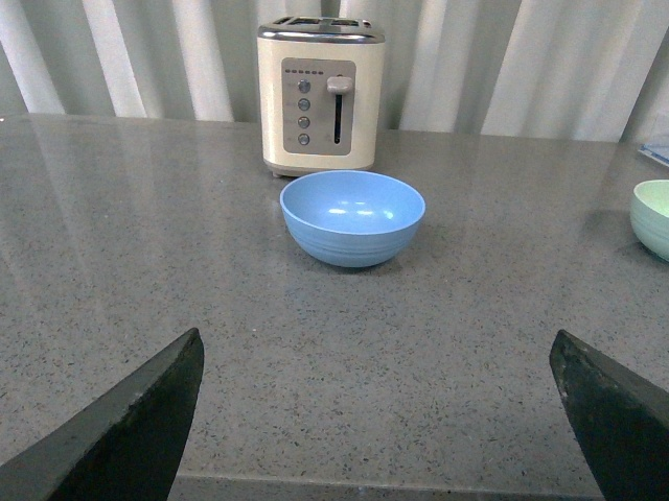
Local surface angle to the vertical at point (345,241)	13°
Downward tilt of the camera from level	31°
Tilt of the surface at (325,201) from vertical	20°
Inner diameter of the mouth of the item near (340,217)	0.13 m
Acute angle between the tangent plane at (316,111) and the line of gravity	3°
